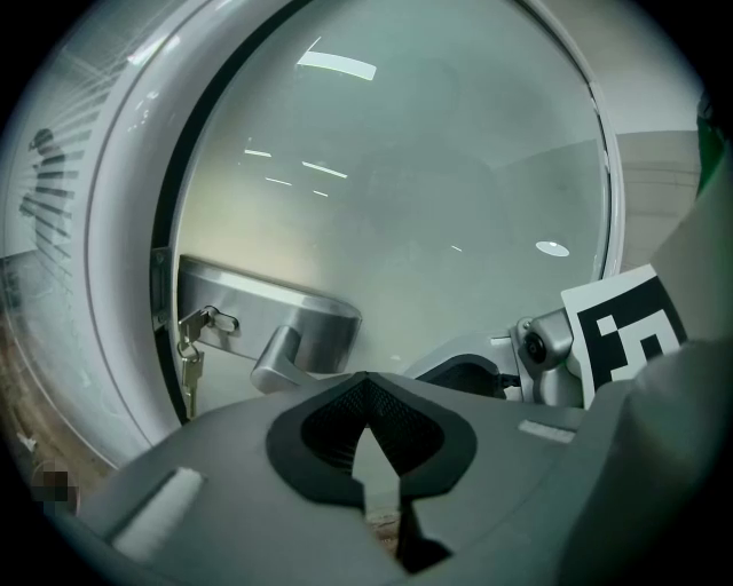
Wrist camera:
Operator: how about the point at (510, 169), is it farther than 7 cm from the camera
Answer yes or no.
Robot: yes
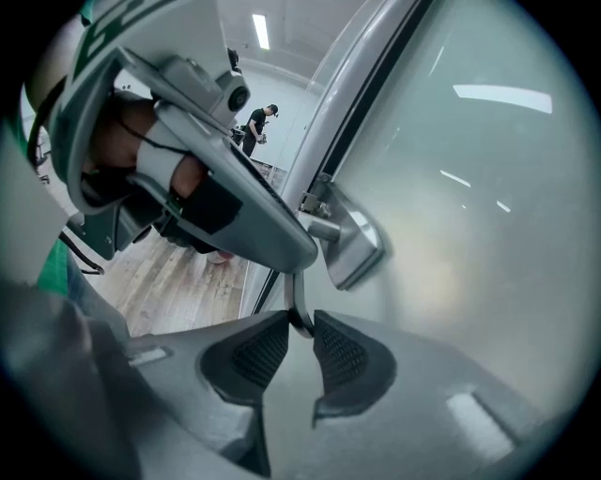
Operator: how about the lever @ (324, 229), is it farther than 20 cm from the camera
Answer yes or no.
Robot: no
